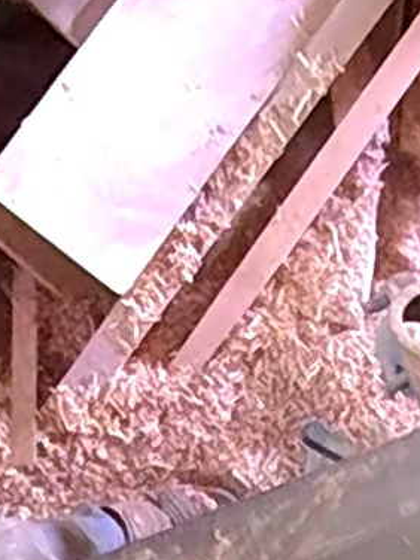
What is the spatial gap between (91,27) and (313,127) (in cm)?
30.8

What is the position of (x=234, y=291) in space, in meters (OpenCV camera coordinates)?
(0.033, 0.016, 1.198)

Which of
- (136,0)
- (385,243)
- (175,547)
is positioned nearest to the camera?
(175,547)

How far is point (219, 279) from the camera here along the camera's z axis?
4.094 feet

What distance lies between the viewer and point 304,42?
1170mm

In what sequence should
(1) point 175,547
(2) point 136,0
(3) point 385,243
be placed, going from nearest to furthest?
(1) point 175,547
(2) point 136,0
(3) point 385,243

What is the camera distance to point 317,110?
1209mm

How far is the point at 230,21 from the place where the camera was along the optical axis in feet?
3.753

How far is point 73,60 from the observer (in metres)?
1.083

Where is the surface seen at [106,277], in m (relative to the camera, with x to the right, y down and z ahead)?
(-0.128, -0.001, 1.124)

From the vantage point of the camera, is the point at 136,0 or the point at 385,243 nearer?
the point at 136,0

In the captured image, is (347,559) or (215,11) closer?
(347,559)

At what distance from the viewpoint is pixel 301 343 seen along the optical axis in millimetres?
1179

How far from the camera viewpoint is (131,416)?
1.182m

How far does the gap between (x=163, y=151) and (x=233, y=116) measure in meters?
0.103

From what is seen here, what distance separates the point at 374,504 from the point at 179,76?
68.1 cm

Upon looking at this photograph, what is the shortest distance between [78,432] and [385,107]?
0.575 metres

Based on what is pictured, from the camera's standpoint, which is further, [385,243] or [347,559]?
[385,243]

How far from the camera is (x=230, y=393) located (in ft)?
3.897

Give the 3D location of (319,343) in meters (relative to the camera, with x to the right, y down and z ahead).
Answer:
(0.144, 0.084, 1.174)

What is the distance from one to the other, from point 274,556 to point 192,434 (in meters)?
0.605

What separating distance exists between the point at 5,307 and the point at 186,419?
0.307m

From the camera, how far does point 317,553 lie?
1.908 ft
